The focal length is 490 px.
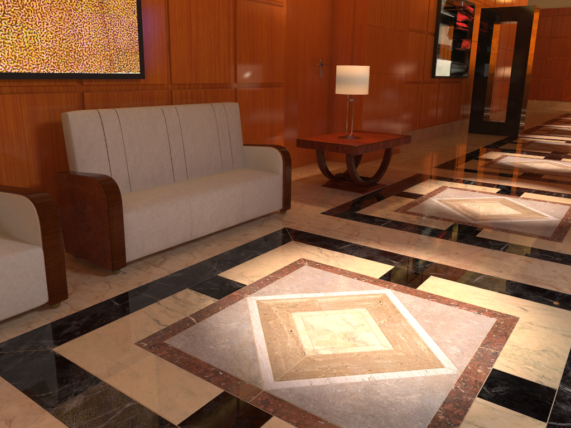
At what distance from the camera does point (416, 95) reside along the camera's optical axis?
27.2ft

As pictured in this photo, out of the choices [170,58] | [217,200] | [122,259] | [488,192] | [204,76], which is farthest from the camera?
[488,192]

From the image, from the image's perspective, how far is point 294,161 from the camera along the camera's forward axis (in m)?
6.31

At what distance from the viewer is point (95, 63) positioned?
340 cm

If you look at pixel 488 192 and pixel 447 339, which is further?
pixel 488 192

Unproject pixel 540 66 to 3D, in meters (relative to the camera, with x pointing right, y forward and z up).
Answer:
(10.12, 19.64, 5.08)

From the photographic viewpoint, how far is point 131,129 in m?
3.39

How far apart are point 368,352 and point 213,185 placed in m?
1.84

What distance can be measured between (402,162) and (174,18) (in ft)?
13.1

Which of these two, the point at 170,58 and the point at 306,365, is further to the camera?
the point at 170,58

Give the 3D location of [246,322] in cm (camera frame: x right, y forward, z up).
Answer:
(-19, 243, -63)

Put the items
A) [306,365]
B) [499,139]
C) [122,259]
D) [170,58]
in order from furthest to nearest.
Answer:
[499,139] → [170,58] → [122,259] → [306,365]

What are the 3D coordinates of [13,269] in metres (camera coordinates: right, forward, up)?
(-1.26, 2.29, -0.35)

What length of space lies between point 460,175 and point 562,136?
18.2 feet

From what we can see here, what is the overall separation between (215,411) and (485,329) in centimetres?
138

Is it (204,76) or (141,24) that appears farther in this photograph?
(204,76)

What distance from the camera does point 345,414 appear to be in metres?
1.78

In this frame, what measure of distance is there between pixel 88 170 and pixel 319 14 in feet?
13.5

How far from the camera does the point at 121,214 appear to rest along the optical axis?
2.89 metres

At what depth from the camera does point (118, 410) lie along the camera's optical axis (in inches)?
70.4

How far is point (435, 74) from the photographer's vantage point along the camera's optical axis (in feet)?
28.5

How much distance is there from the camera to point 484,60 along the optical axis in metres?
10.0

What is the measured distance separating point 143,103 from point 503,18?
8.39m
